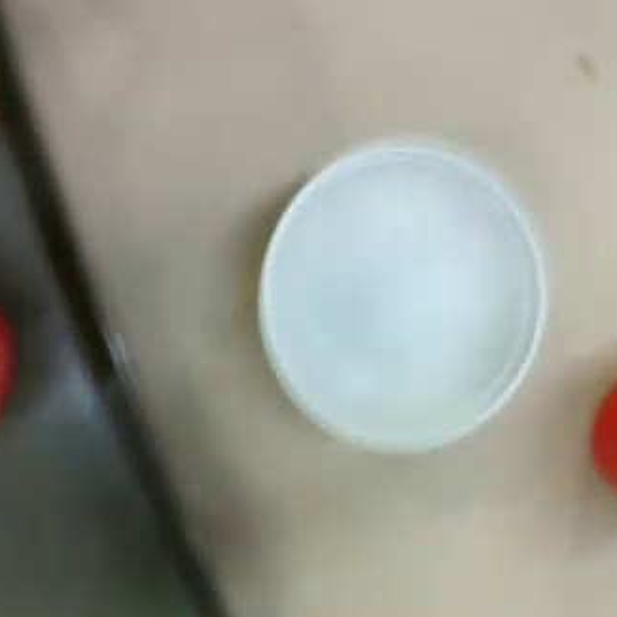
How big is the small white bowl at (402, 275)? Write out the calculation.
Actual span: about 13.2 cm
Edges: (403, 142), (403, 451)
Apparent span = 451 - 142 = 309 px
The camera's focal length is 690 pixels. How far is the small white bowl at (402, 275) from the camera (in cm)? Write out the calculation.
Distance = focal length * actual span / apparent span = 690 * 13.2 / 309 = 29.5 cm
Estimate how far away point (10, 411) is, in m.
0.281
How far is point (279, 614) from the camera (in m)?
0.312
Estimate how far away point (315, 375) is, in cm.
28.4
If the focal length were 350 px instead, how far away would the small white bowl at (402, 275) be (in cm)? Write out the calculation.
Distance = focal length * actual span / apparent span = 350 * 13.2 / 309 = 15.0 cm
